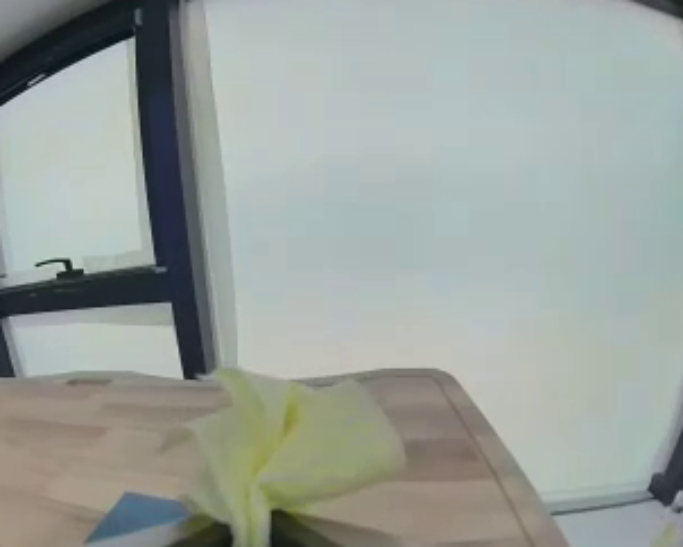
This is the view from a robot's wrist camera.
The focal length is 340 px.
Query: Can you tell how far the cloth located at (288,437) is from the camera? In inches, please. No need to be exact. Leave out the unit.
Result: 4
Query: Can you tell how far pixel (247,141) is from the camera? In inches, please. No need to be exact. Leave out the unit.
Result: 36
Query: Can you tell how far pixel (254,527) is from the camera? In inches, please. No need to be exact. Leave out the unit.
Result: 3
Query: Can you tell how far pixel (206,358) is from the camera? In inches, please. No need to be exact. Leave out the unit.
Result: 34
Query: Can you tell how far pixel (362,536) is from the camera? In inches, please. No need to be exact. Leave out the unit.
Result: 3
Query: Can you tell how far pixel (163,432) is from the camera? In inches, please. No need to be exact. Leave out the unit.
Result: 15
